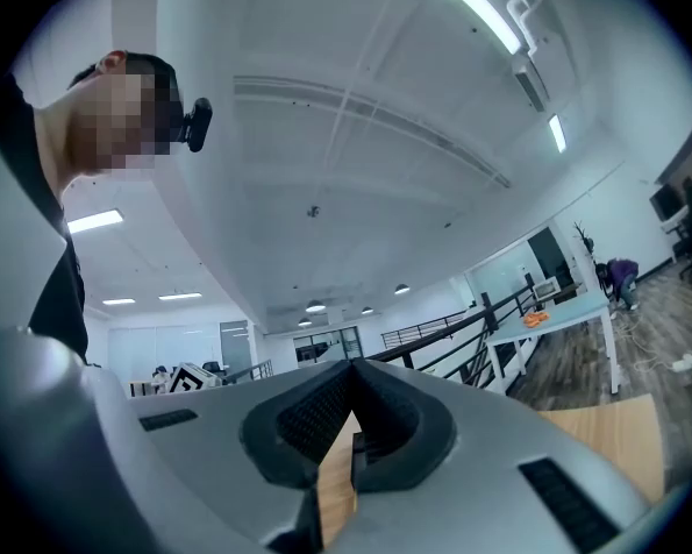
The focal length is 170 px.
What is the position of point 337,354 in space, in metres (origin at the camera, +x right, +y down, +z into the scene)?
(-0.395, 3.615, 7.858)

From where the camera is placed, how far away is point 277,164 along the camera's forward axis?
7.004 feet

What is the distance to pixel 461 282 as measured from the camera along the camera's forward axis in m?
5.894

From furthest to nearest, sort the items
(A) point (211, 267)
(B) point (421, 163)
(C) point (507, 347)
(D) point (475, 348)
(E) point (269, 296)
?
(E) point (269, 296) > (D) point (475, 348) > (B) point (421, 163) > (C) point (507, 347) > (A) point (211, 267)

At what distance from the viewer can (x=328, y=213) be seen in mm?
3303

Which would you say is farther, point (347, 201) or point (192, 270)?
point (192, 270)

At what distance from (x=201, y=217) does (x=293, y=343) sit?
7.398 metres

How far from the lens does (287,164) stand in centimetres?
218.3

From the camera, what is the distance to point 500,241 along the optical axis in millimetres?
3745

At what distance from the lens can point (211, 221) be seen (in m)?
1.350

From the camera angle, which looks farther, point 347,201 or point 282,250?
point 282,250

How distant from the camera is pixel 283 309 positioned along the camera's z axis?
296.22 inches

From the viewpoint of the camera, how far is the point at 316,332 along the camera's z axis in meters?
7.800

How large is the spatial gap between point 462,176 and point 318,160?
2.936 metres

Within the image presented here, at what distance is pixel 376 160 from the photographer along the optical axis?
2.399 m

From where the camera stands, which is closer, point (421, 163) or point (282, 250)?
point (421, 163)

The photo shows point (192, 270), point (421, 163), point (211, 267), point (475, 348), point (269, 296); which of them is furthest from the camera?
point (269, 296)

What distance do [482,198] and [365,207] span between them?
3284mm

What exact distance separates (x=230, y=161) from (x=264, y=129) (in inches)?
24.63

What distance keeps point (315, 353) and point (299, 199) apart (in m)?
6.811

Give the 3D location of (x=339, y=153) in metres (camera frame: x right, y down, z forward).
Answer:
(-0.111, -1.751, 2.179)

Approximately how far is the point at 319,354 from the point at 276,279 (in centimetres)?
425.7

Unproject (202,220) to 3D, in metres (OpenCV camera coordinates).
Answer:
(-1.138, -0.440, 1.147)
